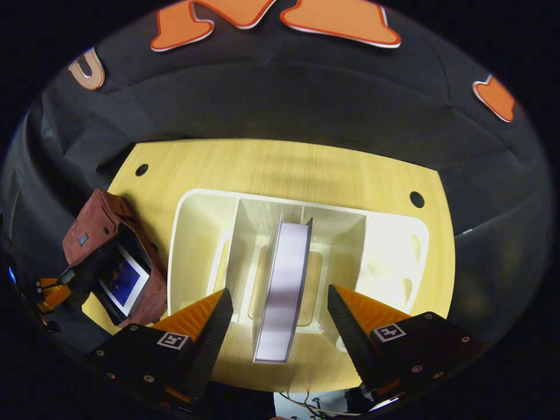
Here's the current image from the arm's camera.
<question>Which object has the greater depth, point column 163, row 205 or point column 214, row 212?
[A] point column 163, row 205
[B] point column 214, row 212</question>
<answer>[A] point column 163, row 205</answer>
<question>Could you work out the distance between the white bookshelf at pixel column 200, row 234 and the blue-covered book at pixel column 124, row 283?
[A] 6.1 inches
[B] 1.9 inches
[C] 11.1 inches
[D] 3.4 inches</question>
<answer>[C] 11.1 inches</answer>
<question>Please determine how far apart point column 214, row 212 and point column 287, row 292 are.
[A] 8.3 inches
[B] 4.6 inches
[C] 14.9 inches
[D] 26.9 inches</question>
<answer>[A] 8.3 inches</answer>
